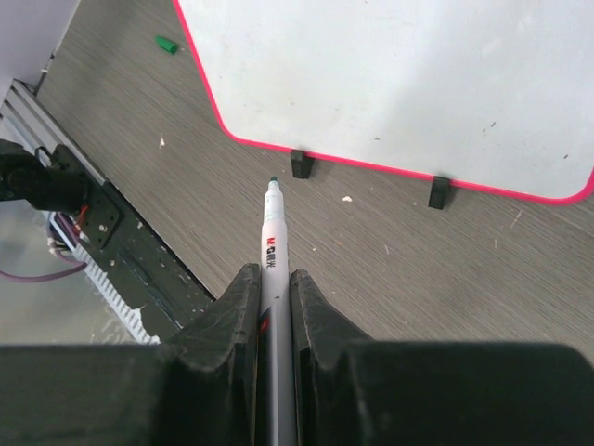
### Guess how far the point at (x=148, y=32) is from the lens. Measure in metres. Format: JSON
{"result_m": 0.569}

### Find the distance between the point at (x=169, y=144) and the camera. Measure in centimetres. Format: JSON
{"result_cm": 53.5}

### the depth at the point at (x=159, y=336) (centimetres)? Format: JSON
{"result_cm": 51.3}

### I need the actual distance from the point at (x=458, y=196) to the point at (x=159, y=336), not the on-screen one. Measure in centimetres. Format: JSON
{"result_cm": 39.6}

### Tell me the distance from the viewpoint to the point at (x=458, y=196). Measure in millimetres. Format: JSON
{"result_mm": 365}

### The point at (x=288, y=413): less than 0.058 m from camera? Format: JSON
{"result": false}

